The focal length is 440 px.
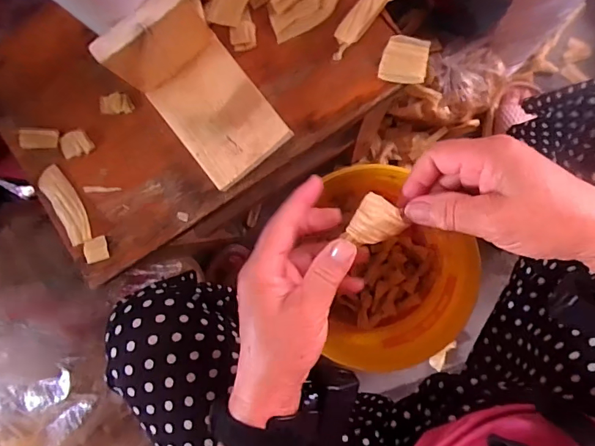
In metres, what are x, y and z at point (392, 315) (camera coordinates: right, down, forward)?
(0.151, 0.147, 0.704)

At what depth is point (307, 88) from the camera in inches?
14.80

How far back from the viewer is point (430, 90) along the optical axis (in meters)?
0.69

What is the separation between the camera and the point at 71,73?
0.41 m

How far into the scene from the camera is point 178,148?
37.8 centimetres

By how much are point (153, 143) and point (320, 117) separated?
0.487 ft

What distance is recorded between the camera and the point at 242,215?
0.63 m

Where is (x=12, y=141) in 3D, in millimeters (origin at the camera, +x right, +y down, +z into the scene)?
(-263, -75, 409)

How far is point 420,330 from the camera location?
2.038 ft

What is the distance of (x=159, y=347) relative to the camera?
0.36m

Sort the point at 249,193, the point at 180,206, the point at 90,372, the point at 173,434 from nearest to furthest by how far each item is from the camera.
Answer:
the point at 173,434
the point at 180,206
the point at 90,372
the point at 249,193

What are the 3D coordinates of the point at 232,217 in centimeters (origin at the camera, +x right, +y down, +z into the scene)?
(-9.1, -0.7, 61.8)

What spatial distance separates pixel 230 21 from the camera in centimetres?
37.9

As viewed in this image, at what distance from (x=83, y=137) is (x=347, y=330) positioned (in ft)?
1.53

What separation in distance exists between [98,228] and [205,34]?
0.632ft

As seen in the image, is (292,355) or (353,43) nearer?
(292,355)

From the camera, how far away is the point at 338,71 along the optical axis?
0.37 metres

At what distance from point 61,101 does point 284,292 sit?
0.956 feet

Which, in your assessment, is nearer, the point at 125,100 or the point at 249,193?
the point at 125,100

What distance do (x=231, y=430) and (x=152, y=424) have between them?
118 millimetres

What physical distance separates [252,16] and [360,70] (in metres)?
0.10

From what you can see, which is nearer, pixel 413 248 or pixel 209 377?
pixel 209 377

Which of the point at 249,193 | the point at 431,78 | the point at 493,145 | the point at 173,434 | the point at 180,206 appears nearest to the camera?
the point at 493,145
